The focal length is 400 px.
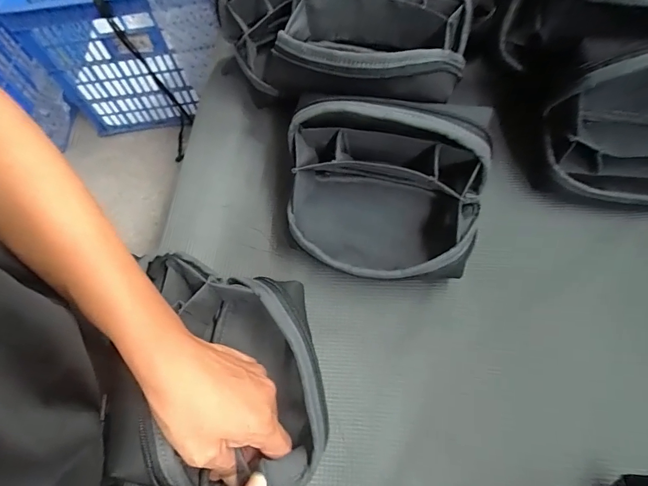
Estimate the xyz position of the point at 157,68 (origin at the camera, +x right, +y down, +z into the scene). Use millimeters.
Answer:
(-603, -631, 1450)

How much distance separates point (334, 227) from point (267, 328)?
11.2 cm

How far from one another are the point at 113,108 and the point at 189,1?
60.1 centimetres

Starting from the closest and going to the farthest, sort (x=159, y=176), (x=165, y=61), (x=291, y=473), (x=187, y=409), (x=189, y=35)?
(x=187, y=409) → (x=291, y=473) → (x=189, y=35) → (x=165, y=61) → (x=159, y=176)

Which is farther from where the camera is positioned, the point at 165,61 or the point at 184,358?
the point at 165,61

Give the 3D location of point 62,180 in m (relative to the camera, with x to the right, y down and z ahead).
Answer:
(-0.157, -0.038, 0.241)

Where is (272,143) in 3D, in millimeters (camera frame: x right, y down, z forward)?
(-58, -112, 453)

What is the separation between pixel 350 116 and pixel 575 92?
18.1 cm

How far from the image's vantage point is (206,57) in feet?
4.285

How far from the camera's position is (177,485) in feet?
0.828

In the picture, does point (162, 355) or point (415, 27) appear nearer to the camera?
point (162, 355)

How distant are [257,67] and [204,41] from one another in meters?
0.931

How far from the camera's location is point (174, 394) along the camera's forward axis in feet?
0.769

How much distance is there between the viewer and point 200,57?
1314 mm

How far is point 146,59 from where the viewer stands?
4.644 ft

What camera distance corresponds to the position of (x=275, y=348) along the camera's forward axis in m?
0.334

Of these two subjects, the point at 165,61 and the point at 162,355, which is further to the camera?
the point at 165,61

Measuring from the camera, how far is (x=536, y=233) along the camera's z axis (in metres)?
0.390

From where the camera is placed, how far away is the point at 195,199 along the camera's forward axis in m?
0.426

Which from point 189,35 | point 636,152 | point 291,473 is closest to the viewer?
point 291,473

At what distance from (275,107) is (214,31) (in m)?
0.957

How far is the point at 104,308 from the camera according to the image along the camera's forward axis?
0.239m

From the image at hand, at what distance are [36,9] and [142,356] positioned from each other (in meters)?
1.519
